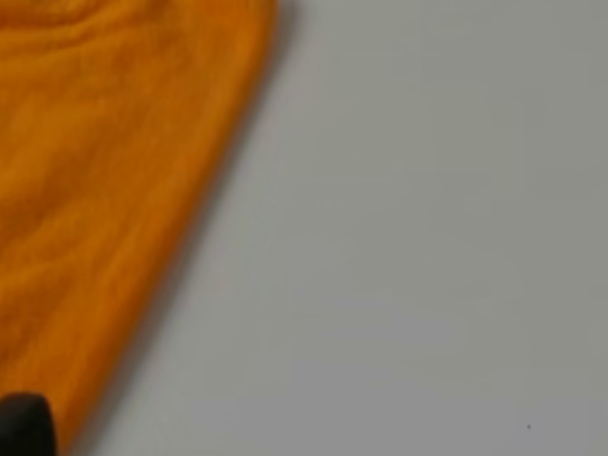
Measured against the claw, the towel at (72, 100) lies left.
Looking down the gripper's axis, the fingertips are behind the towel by 40 centimetres.
